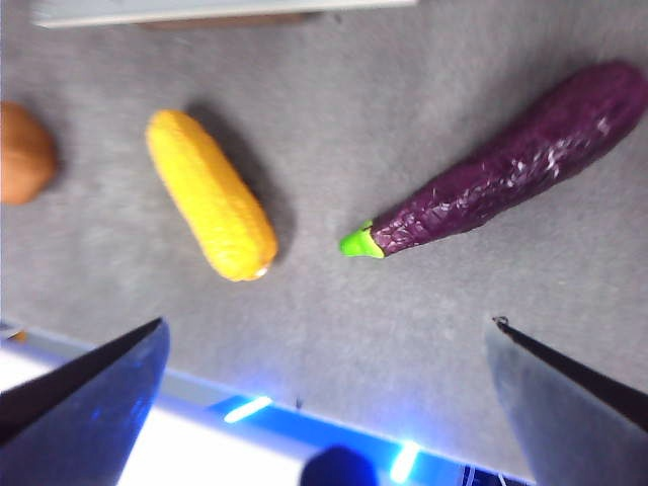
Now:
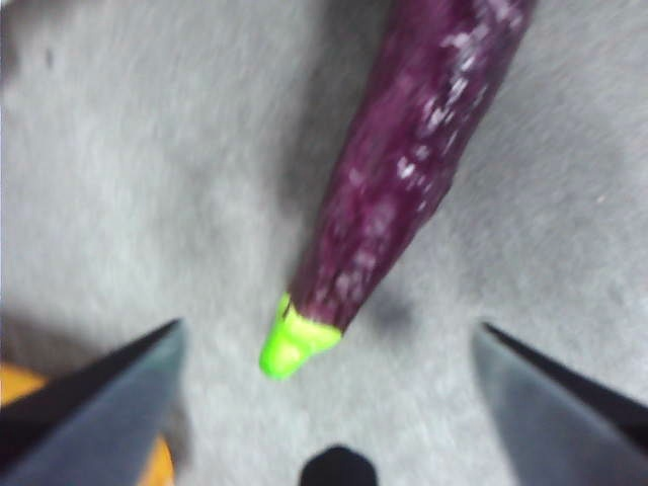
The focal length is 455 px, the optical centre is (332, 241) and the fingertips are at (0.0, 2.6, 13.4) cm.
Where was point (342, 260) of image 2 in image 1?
[407, 222]
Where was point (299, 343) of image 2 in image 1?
[362, 245]
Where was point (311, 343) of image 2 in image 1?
[368, 250]
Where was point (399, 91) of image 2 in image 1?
[481, 167]
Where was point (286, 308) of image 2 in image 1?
[367, 227]
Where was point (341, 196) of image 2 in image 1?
[423, 196]
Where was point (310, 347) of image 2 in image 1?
[366, 251]
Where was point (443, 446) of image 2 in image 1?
[398, 339]
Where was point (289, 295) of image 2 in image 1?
[372, 222]
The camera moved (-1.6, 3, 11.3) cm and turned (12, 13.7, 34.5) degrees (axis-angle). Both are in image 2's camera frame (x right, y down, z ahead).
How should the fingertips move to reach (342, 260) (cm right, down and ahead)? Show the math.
Same point in image 1: (407, 222)
Lens distortion: small
Without the rotation = (407, 222) rotated by (-12, -13.7, -34.5) degrees = (308, 305)
Parallax in y = 305 - 260 = 45 px
Pixels from centre = 305 - 241 = 64 px
Depth = (focal length × move down - pixels from centre × move ahead) / parallax = (455 × 3 - 64 × 11.3) / 45 = (1365 - 723.2) / 45 = 641.8 / 45 = 14.3 cm
Right of the camera = (x - centre x) × depth / focal length = (342 - 332) × 14.3 / 455 = 0.3 cm
Down from the camera = (y - centre y) × depth / focal length = (260 - 241) × 14.3 / 455 = 0.6 cm
From the fingertips = (right, down, depth) - fingertips = (0.3, 0.6, 14.3) - (0.0, 2.6, 13.4) = (0.3, -2.0, 0.9) cm
Would the fingertips close on that exact spot? maybe
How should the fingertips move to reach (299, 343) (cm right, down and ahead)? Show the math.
Same point in image 1: (362, 245)
Lens distortion: small, but the shift is too small to rely on once the turn is undone
Depth by eye ≈ 14.4 cm
Right of the camera = (x - centre x) × depth / focal length = (299 - 332) × 14.4 / 455 = -1.0 cm
Down from the camera = (y - centre y) × depth / focal length = (343 - 241) × 14.4 / 455 = 3.2 cm
From the fingertips = (right, down, depth) - fingertips = (-1.0, 3.2, 14.4) - (0.0, 2.6, 13.4) = (-1.0, 0.6, 1.0) cm
Would the fingertips close on that exact spot? maybe
